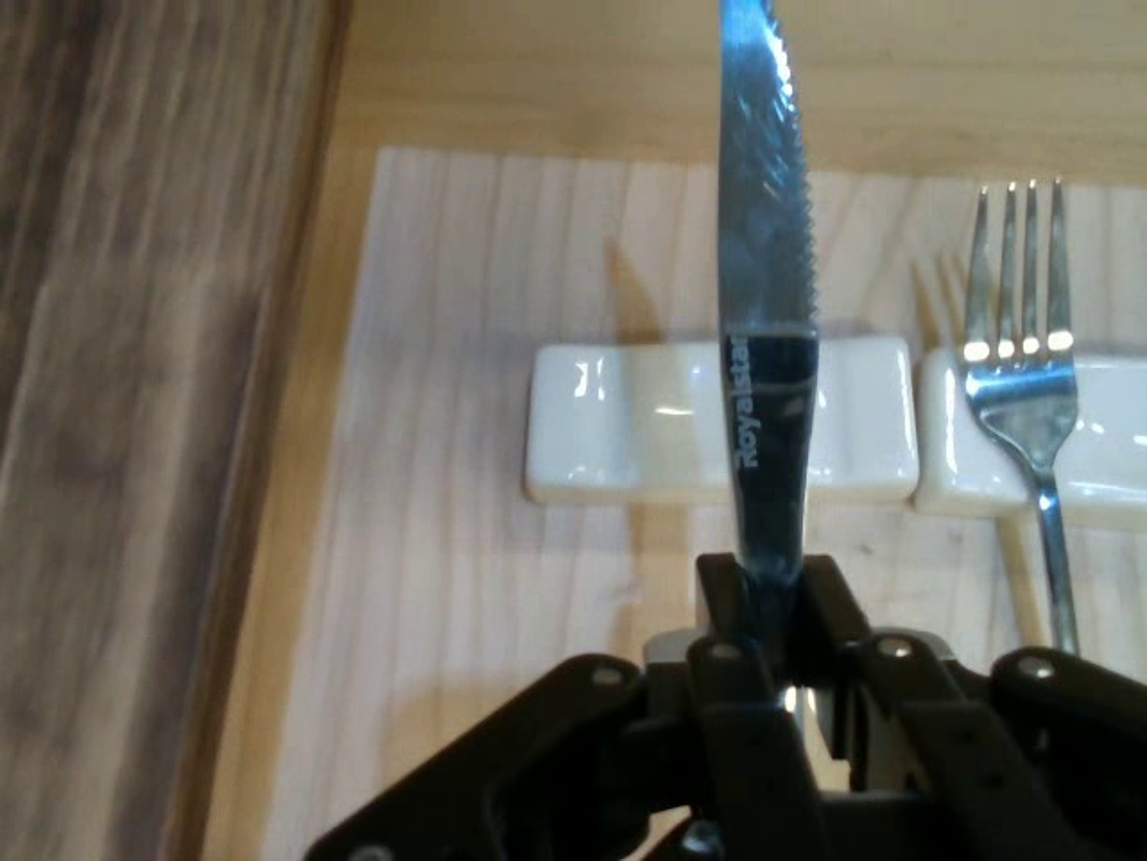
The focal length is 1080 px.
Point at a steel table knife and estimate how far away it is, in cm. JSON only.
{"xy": [766, 287], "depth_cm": 15.7}
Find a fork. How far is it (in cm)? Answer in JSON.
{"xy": [1017, 377], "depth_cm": 28.6}
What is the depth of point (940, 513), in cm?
30.0
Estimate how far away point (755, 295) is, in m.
0.16
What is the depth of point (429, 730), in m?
0.31
